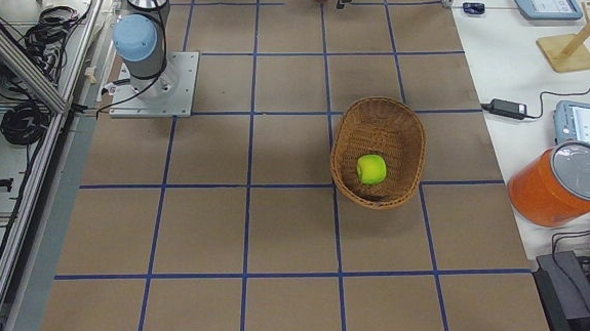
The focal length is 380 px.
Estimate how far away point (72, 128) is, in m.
2.08
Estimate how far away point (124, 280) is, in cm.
94.4
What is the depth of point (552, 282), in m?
0.93
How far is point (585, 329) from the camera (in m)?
0.89
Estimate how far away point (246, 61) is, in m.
1.28
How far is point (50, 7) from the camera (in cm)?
232.4
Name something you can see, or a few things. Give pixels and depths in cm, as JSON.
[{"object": "wooden stand", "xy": [573, 51], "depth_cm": 136.3}, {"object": "small blue black device", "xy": [468, 7], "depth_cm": 149.6}, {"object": "black power brick", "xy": [502, 108], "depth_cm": 125.2}]
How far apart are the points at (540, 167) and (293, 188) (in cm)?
64.5
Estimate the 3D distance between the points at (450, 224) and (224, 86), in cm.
79.1
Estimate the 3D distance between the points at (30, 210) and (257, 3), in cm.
139.3
